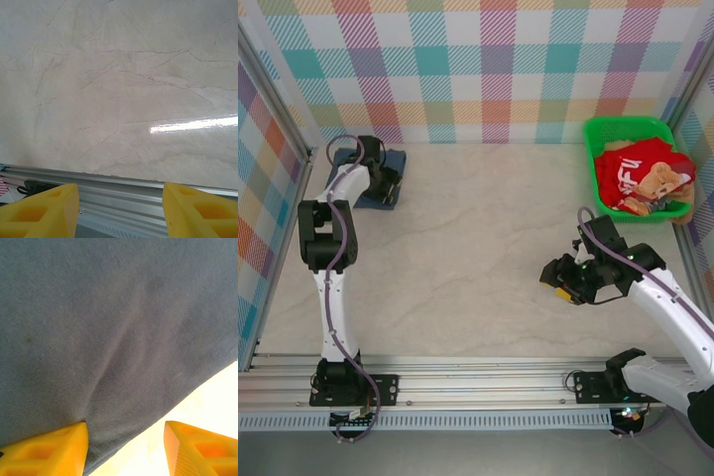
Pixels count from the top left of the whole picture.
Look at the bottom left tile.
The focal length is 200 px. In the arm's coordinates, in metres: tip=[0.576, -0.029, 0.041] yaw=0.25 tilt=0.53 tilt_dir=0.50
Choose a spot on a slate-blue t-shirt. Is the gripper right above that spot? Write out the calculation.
Slate-blue t-shirt: at (116, 327)
Spot straight below the gripper: (116, 421)
Error right in the image ~ 0.001 m
Error up in the image ~ 0.048 m
Image right, in the arm's axes = (cos(yaw), sin(yaw)) = (cos(0.25), sin(0.25)) = (0.969, 0.247)
Image up, in the arm's axes = (-sin(yaw), cos(yaw)) = (-0.247, 0.969)
Move = error right * image right + error up * image up = 0.001 * (0.969, 0.247) + 0.048 * (-0.247, 0.969) = (-0.011, 0.047) m
Target = tip + move = (0.576, -0.029) + (-0.011, 0.047) = (0.565, 0.018) m
Distance to move = sqrt((-0.011)**2 + 0.047**2) = 0.048 m
Lined up (within 0.02 m)? 0.048 >= 0.02, so no
